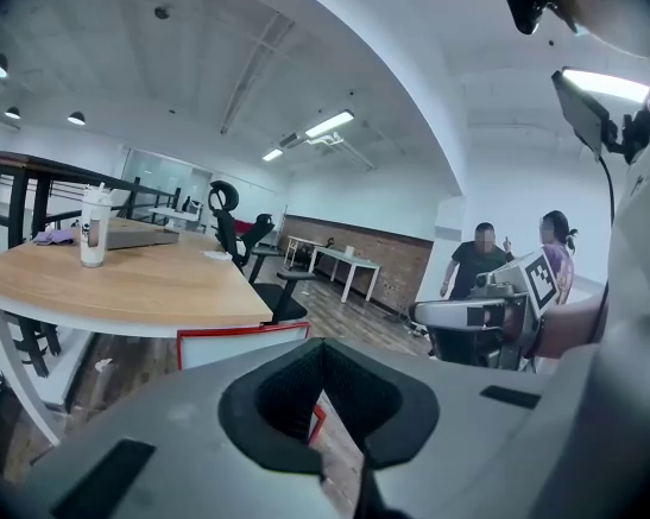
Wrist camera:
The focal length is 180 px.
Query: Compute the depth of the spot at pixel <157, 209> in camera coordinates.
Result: about 1983 millimeters
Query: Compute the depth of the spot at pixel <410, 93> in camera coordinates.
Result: about 942 millimeters
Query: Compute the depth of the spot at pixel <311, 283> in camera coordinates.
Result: about 3684 millimeters
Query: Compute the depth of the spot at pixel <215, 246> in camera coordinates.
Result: about 977 millimeters
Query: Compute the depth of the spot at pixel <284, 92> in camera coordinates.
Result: about 2556 millimeters
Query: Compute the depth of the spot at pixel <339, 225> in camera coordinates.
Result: about 4352 millimeters
